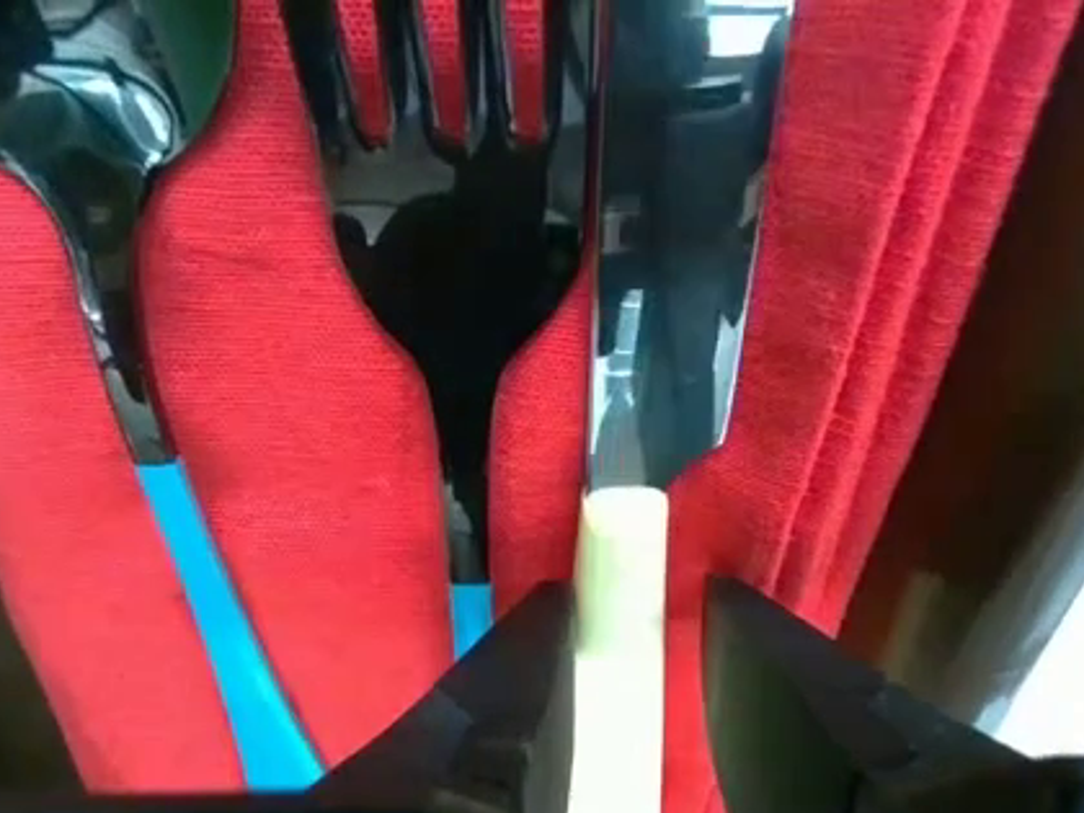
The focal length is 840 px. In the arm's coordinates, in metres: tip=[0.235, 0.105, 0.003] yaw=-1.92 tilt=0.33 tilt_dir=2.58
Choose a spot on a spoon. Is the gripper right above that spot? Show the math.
Spoon: pixel (73, 130)
Spot straight below the gripper: (633, 610)
Gap right in the image ≈ -0.056 m
Gap up in the image ≈ 0.058 m
Image right, in the arm's axes = (cos(yaw), sin(yaw)) = (cos(-1.92), sin(-1.92)) = (-0.342, -0.940)
Image up, in the arm's axes = (-sin(yaw), cos(yaw)) = (0.940, -0.342)
Move = gap right × image right + gap up × image up = -0.056 × (-0.342, -0.940) + 0.058 × (0.940, -0.342) = (0.074, 0.033) m
Target = tip + move = (0.235, 0.105) + (0.074, 0.033) = (0.309, 0.138) m
Distance to move = √(0.074² + 0.033²) = 0.081 m
Lined up (within 0.02 m)? 0.081 ≥ 0.02, so no
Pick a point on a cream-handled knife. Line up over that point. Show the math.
Cream-handled knife: pixel (620, 556)
Spot straight below the gripper: (633, 610)
Gap right in the image ≈ -0.002 m
Gap up in the image ≈ 0.011 m
Image right, in the arm's axes = (cos(yaw), sin(yaw)) = (cos(-1.92), sin(-1.92)) = (-0.342, -0.940)
Image up, in the arm's axes = (-sin(yaw), cos(yaw)) = (0.940, -0.342)
Move = gap right × image right + gap up × image up = -0.002 × (-0.342, -0.940) + 0.011 × (0.940, -0.342) = (0.011, -0.002) m
Target = tip + move = (0.235, 0.105) + (0.011, -0.002) = (0.246, 0.103) m
Distance to move = √(0.011² + (-0.002)²) = 0.011 m
Lined up before moving (within 0.02 m)? 0.011 < 0.02, so yes
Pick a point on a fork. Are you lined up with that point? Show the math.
Fork: pixel (409, 156)
Spot straight below the gripper: (633, 610)
Gap right in the image ≈ -0.025 m
Gap up in the image ≈ 0.056 m
Image right, in the arm's axes = (cos(yaw), sin(yaw)) = (cos(-1.92), sin(-1.92)) = (-0.342, -0.940)
Image up, in the arm's axes = (-sin(yaw), cos(yaw)) = (0.940, -0.342)
Move = gap right × image right + gap up × image up = -0.025 × (-0.342, -0.940) + 0.056 × (0.940, -0.342) = (0.061, 0.004) m
Target = tip + move = (0.235, 0.105) + (0.061, 0.004) = (0.296, 0.109) m
Distance to move = √(0.061² + 0.004²) = 0.061 m
Lined up (within 0.02 m)? 0.061 ≥ 0.02, so no
